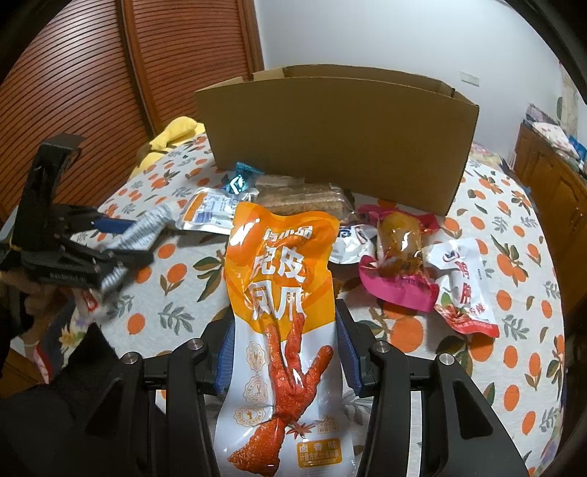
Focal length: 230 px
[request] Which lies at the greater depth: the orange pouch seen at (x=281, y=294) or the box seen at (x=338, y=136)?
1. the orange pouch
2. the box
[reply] 2.
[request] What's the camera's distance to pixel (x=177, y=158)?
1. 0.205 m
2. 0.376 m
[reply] 2.
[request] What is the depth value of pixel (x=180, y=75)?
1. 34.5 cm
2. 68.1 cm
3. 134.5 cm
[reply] 2.
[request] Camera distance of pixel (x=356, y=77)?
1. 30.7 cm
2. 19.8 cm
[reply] 1.
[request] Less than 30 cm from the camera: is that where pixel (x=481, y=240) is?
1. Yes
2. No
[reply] 1.
